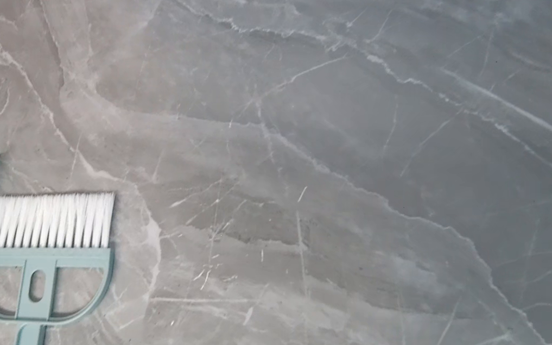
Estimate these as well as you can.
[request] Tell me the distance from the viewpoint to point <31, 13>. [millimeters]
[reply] Roughly 307 millimeters.
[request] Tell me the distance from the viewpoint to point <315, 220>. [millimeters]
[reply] Roughly 253 millimeters.
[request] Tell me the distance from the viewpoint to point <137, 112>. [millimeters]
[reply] Roughly 275 millimeters.
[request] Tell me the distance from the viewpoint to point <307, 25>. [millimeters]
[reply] Roughly 308 millimeters.
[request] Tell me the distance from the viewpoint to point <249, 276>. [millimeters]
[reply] Roughly 237 millimeters.
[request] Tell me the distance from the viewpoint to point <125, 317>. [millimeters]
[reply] Roughly 222 millimeters.
